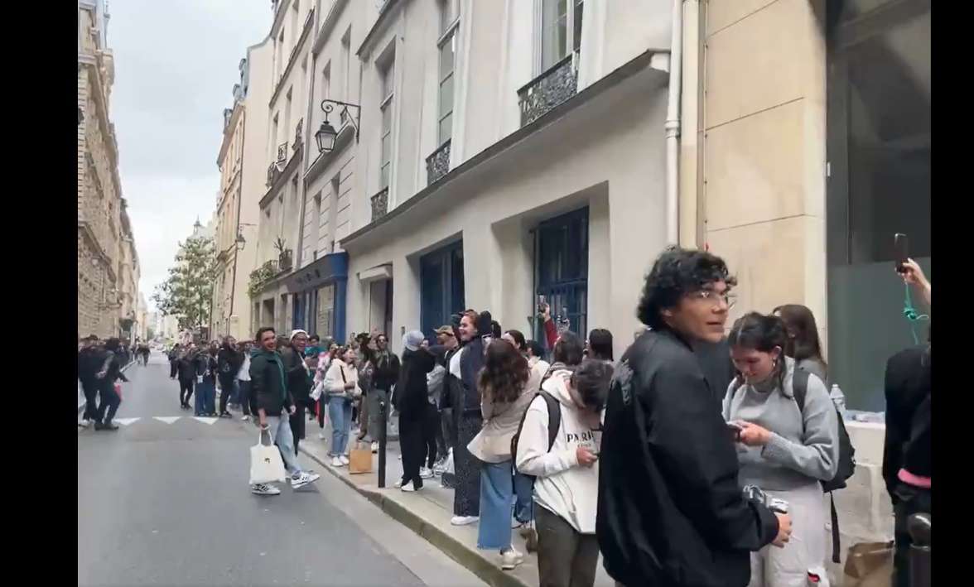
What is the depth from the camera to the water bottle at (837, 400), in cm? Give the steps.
Edge pixels: (831, 384), (847, 416)
Physical size across the view ≈ 19.2 cm
Apparent size = √((847 − 831)² + (416 − 384)²) = 36 px
Focal length ≈ 800 px
Distance = focal length × physical size ÷ apparent size = 800 × 19.2 ÷ 36 = 426.7 cm
